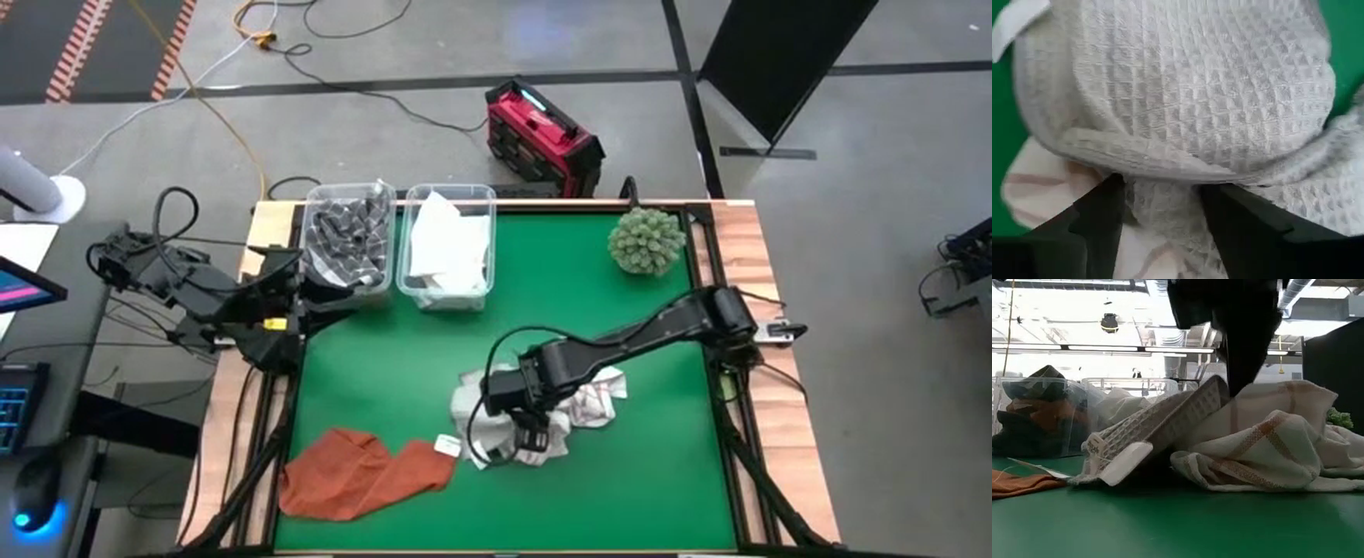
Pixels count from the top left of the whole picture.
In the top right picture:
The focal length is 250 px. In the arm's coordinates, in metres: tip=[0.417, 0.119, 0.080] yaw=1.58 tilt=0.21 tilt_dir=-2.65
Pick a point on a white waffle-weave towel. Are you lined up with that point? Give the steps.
White waffle-weave towel: at (1201, 93)
Spot straight below the gripper: (1167, 183)
Error right in the image ≈ 0.013 m
Error up in the image ≈ 0.038 m
Image right, in the arm's axes = (cos(yaw), sin(yaw)) = (cos(1.58), sin(1.58)) = (-0.009, 1.000)
Image up, in the arm's axes = (-sin(yaw), cos(yaw)) = (-1.000, -0.009)
Move = error right · image right + error up · image up = 0.013 · (-0.009, 1.000) + 0.038 · (-1.000, -0.009) = (-0.038, 0.013) m
New position = tip + move = (0.417, 0.119) + (-0.038, 0.013) = (0.379, 0.132) m
Distance to move = √((-0.038)² + 0.013²) = 0.040 m
Lined up (within 0.02 m)? 0.040 ≥ 0.02, so no
